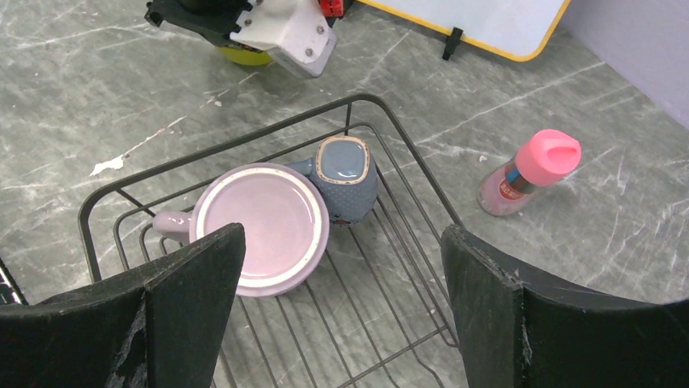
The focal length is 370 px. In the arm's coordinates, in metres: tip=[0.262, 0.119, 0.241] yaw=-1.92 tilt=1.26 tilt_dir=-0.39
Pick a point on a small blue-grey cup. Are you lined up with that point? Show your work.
Small blue-grey cup: at (345, 168)
Spot straight below the gripper: (328, 295)
Error right in the picture ≈ 0.008 m
Error up in the picture ≈ 0.084 m
Picture right, in the arm's axes = (cos(yaw), sin(yaw)) = (cos(-1.92), sin(-1.92)) = (-0.342, -0.940)
Picture up, in the arm's axes = (-sin(yaw), cos(yaw)) = (0.940, -0.342)
Move = error right × picture right + error up × picture up = 0.008 × (-0.342, -0.940) + 0.084 × (0.940, -0.342) = (0.076, -0.036) m
New position = tip + move = (0.262, 0.119) + (0.076, -0.036) = (0.338, 0.083) m
Length of the move = √(0.076² + (-0.036)²) = 0.084 m
Lined up (within 0.02 m)? 0.084 ≥ 0.02, so no
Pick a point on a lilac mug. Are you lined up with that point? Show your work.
Lilac mug: at (261, 226)
Spot straight below the gripper: (328, 295)
Error right in the picture ≈ -0.054 m
Error up in the picture ≈ 0.037 m
Picture right, in the arm's axes = (cos(yaw), sin(yaw)) = (cos(-1.92), sin(-1.92)) = (-0.342, -0.940)
Picture up, in the arm's axes = (-sin(yaw), cos(yaw)) = (0.940, -0.342)
Move = error right × picture right + error up × picture up = -0.054 × (-0.342, -0.940) + 0.037 × (0.940, -0.342) = (0.053, 0.038) m
New position = tip + move = (0.262, 0.119) + (0.053, 0.038) = (0.315, 0.157) m
Length of the move = √(0.053² + 0.038²) = 0.065 m
Lined up (within 0.02 m)? 0.065 ≥ 0.02, so no
